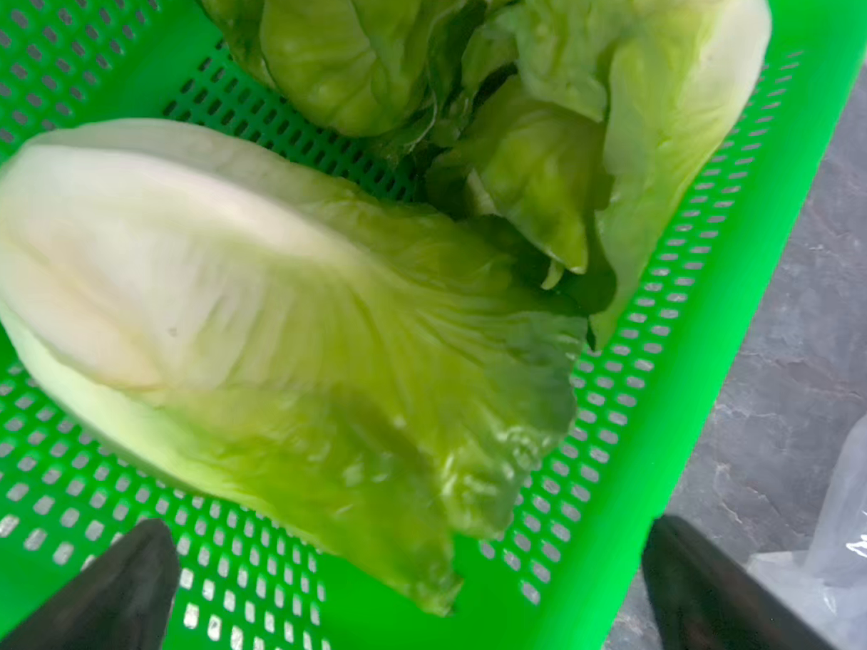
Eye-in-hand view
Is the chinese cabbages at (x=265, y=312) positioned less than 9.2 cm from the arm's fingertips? yes
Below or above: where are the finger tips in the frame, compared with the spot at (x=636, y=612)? above
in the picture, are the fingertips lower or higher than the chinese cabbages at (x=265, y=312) lower
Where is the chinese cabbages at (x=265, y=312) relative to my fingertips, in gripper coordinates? left by 3.6 cm; up by 2.1 cm; forward by 4.9 cm
